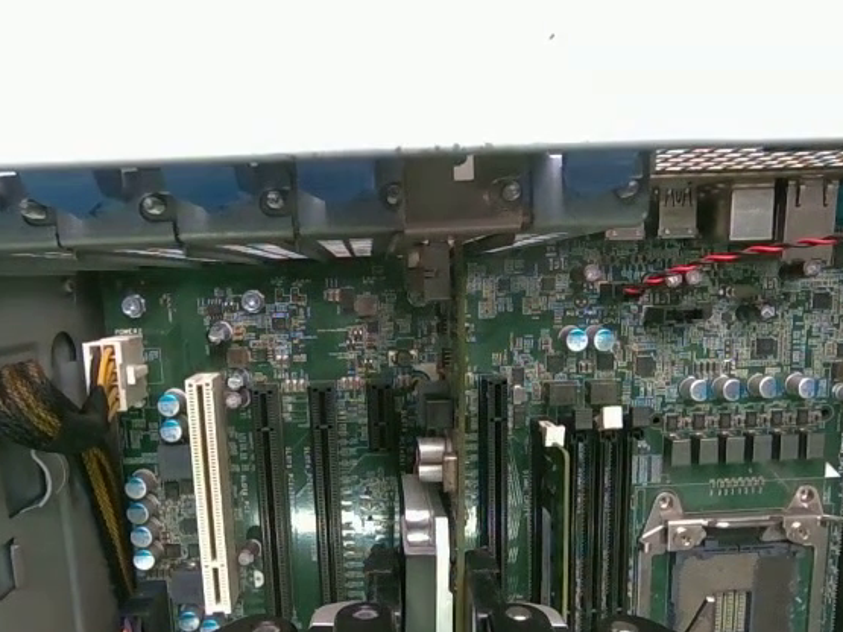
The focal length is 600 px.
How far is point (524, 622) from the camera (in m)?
0.103
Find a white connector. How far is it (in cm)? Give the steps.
Pixel: (204, 388)
Edge pixels: (203, 374), (222, 612)
Apparent size = sqrt((222 - 203)**2 + (612 - 374)**2) = 239 px
Physical size ~ 8.6 cm
Distance = focal length * physical size / apparent size = 600 * 8.6 / 239 = 21.6 cm
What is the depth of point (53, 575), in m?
0.184
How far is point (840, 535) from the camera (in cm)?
23.4
